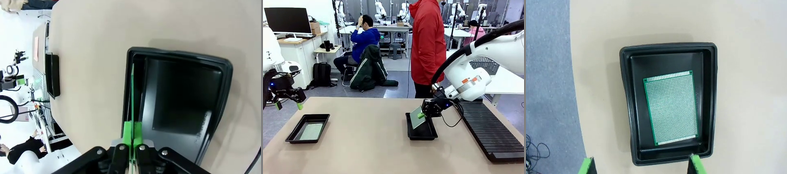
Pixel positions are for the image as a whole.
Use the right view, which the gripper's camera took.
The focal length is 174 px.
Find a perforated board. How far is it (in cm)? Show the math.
Position in the image: (671, 108)
Endpoints: (649, 112), (696, 103)
Size in pixels = √((696 - 649)² + (112 - 103)²) = 48 px
Physical size ≈ 8.0 cm
Depth = focal length · physical size / size in pixels = 174 · 8.0 / 48 = 29.0 cm
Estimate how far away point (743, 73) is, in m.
0.273
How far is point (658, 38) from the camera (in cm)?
25.1
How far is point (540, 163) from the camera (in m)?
1.322
